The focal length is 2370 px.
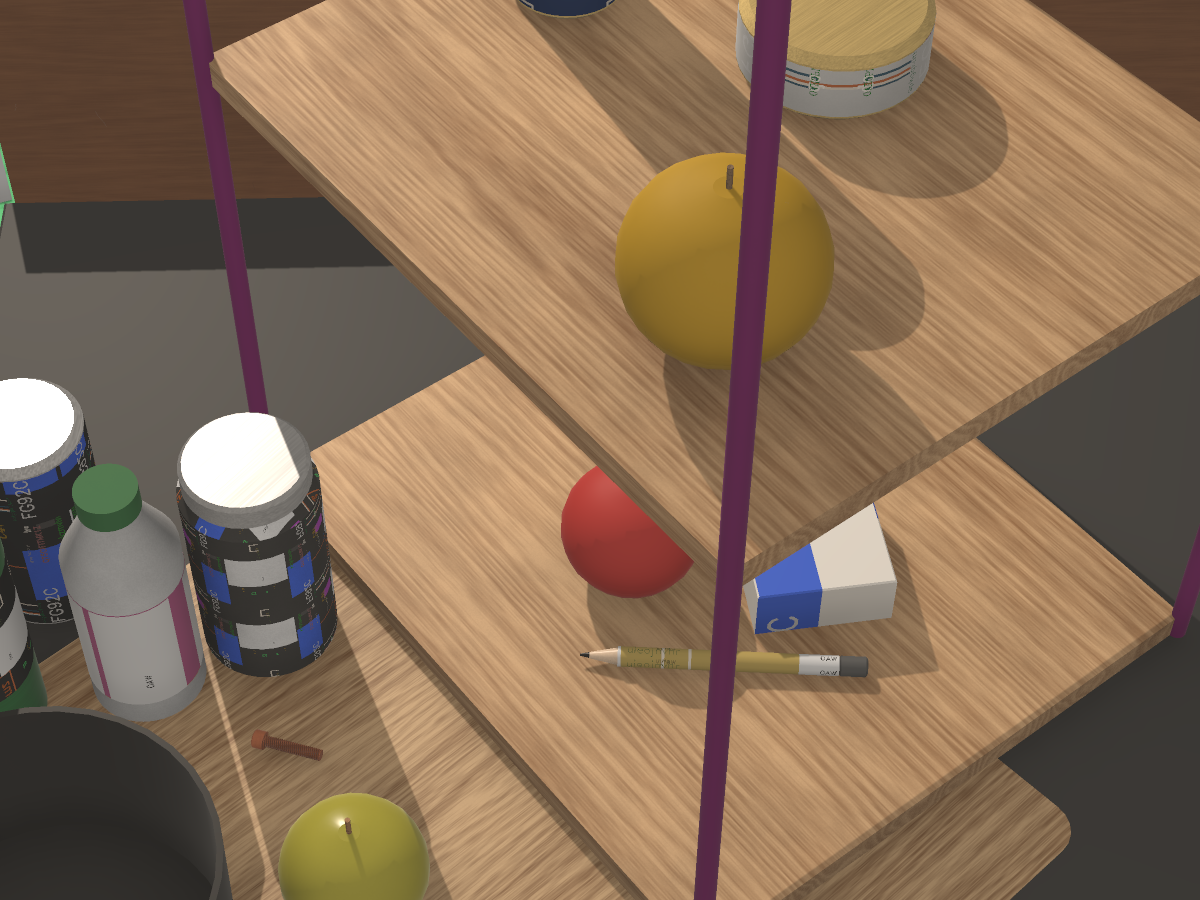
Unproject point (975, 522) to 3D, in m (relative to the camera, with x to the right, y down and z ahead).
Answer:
(0.197, 0.038, 1.241)

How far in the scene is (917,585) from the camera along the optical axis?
47.79 inches

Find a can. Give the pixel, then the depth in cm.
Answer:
(847,54), 99.2 cm

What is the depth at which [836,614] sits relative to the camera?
1190 mm

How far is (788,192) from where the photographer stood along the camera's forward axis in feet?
2.897

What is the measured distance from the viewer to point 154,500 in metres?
1.266

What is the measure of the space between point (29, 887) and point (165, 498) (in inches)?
9.52

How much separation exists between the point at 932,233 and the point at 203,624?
0.433m

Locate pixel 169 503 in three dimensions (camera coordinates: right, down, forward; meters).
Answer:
(-0.230, 0.029, 1.265)

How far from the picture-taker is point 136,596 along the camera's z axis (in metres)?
1.099

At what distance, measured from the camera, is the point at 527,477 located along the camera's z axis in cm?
125.9

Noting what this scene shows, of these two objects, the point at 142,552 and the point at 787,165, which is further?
the point at 142,552

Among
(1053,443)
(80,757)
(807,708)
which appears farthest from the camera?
(1053,443)

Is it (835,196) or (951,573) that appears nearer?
(835,196)

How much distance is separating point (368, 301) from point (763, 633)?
0.327 metres

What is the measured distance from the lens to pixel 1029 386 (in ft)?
3.021

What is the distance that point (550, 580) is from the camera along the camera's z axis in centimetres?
121.5

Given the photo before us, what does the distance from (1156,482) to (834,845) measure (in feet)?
0.992
